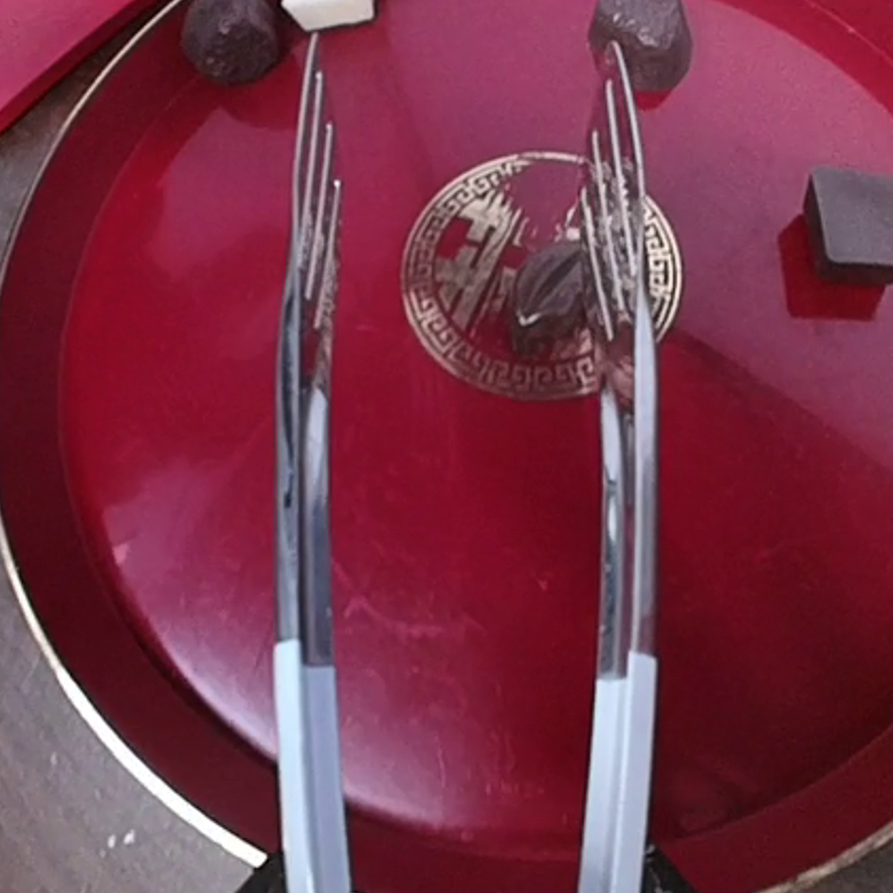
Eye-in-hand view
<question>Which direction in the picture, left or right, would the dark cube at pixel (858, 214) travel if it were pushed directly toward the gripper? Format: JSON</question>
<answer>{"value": "left"}</answer>
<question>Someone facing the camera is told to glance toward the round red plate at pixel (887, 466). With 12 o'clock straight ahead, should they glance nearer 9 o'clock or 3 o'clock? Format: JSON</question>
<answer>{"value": "9 o'clock"}</answer>
